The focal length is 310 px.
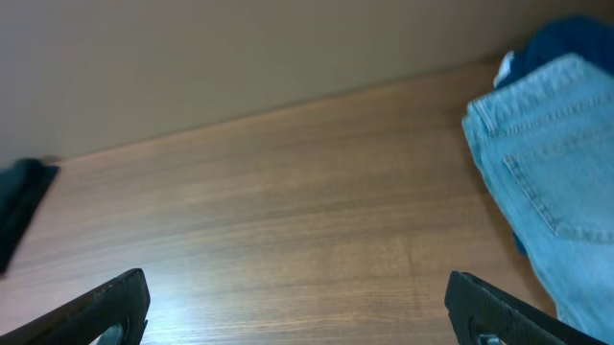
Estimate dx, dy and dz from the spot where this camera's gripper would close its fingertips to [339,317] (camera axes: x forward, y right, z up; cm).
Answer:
(26.7, 4.1, -13.6)

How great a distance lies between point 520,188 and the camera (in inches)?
14.56

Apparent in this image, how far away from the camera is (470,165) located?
430mm

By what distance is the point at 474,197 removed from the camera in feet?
1.322

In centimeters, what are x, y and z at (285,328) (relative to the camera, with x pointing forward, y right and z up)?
(36.9, -2.2, -18.7)

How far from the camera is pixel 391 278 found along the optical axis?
372 mm

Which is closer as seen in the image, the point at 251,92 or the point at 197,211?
the point at 197,211

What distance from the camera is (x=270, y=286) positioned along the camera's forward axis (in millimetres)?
402

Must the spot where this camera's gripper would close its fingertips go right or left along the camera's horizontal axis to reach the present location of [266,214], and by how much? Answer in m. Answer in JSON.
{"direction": "left", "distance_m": 0.056}

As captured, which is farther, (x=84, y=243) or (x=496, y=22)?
(x=84, y=243)

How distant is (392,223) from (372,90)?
25.9cm

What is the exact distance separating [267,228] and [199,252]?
10.7 centimetres

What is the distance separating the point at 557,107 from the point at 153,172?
2.056ft

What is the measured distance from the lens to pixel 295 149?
0.524 meters

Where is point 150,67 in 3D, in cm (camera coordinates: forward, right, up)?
(47.8, -23.8, 16.1)

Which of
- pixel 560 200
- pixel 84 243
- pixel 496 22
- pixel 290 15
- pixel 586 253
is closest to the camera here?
pixel 586 253

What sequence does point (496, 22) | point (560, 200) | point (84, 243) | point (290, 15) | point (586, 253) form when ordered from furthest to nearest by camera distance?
point (84, 243) > point (496, 22) > point (290, 15) > point (560, 200) > point (586, 253)

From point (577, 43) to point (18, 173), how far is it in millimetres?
954

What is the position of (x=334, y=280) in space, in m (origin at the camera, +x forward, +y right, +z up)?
(0.387, 0.038, -0.136)

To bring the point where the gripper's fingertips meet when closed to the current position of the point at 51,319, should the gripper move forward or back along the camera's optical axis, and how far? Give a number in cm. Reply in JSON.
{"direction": "back", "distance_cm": 3.3}

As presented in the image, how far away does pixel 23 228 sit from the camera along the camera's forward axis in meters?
0.576

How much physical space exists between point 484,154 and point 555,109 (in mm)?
94

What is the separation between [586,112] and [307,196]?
1.168 ft

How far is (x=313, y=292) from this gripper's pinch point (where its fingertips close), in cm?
31.2

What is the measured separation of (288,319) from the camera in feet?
1.227

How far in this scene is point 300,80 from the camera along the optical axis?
1.735 feet

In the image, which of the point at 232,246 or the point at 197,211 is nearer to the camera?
the point at 232,246
